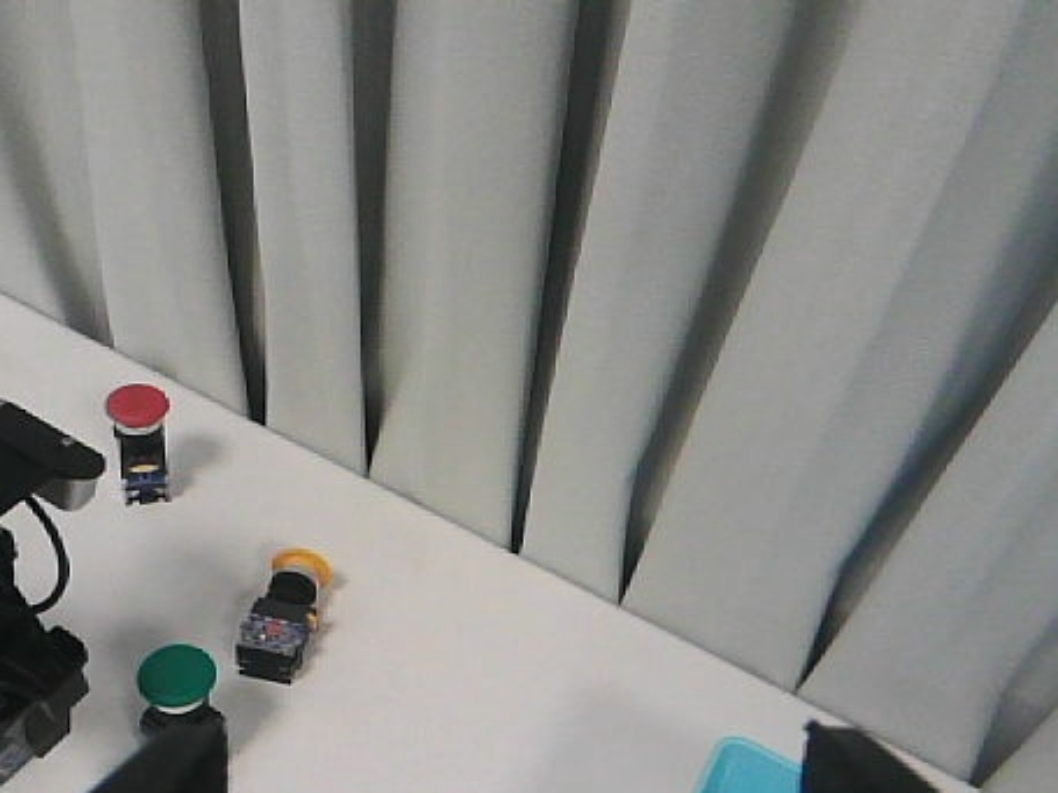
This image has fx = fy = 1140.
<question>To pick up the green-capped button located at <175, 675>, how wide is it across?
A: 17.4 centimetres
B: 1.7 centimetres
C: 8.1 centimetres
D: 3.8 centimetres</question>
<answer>D</answer>
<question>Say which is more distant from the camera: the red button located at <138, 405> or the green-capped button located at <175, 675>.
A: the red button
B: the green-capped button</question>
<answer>A</answer>
